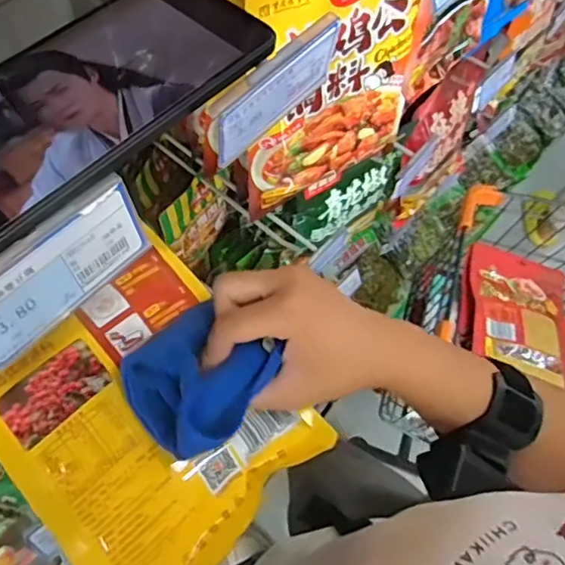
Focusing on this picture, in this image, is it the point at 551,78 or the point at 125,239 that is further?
the point at 551,78

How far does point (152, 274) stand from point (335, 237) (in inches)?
11.24

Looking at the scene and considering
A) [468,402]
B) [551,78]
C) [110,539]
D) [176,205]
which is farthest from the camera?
[551,78]

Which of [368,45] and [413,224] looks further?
[413,224]

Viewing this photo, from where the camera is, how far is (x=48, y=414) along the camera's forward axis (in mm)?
326

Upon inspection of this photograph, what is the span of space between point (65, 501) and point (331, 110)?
358 millimetres

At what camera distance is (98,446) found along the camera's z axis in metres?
0.325

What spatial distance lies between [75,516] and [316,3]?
0.364 metres

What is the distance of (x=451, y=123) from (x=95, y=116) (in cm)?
76.3

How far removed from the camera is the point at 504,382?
37.0cm

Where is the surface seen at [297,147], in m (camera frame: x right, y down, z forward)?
(0.011, -0.119, 0.478)

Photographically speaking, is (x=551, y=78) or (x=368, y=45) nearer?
(x=368, y=45)

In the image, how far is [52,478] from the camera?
0.318 meters

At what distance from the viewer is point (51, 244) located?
195 millimetres

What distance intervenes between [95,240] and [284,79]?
0.115m

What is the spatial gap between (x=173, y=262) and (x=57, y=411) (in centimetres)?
13.3

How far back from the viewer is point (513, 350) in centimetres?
86.6

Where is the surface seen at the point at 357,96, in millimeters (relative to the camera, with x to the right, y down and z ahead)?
(63, -163, 475)

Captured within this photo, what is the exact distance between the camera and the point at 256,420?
1.182ft

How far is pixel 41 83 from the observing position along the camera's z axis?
0.217 m

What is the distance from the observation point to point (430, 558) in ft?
0.893

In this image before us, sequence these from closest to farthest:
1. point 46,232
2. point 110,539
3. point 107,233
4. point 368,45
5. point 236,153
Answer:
point 46,232 → point 107,233 → point 236,153 → point 110,539 → point 368,45

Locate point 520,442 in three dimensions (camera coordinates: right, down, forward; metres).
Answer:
(0.145, 0.097, 0.377)
